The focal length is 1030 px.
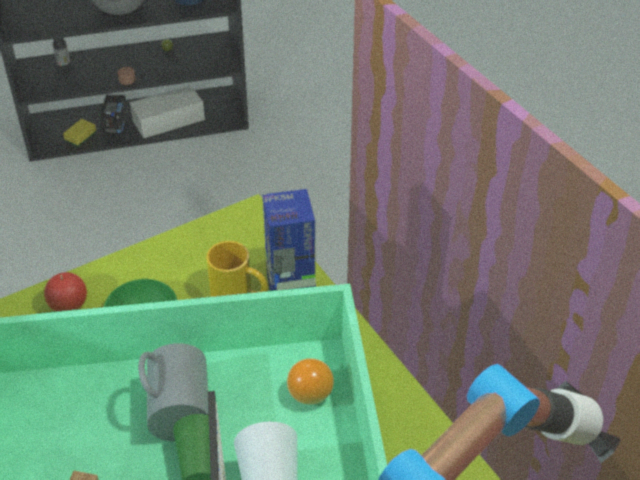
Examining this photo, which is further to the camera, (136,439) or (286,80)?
(286,80)

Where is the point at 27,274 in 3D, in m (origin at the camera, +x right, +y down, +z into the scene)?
(-0.865, 0.102, 3.047)

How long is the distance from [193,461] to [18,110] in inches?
82.57

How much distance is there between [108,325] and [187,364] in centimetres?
14.8

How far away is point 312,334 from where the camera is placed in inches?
65.45

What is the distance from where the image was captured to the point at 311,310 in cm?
162.0

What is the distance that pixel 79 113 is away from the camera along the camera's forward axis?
3.57 metres

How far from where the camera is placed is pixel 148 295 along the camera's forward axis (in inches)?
68.20

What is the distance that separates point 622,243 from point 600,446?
11.06 inches

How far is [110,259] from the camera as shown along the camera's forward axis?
1.81 m

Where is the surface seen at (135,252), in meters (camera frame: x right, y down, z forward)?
(-0.326, 0.022, 1.821)

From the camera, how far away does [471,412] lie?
1129 mm

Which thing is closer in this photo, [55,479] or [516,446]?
[55,479]

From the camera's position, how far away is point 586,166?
4.632 feet

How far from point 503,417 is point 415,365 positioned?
0.99 meters

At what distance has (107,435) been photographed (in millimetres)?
1547

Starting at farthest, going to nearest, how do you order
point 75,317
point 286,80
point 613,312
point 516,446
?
point 286,80, point 516,446, point 75,317, point 613,312
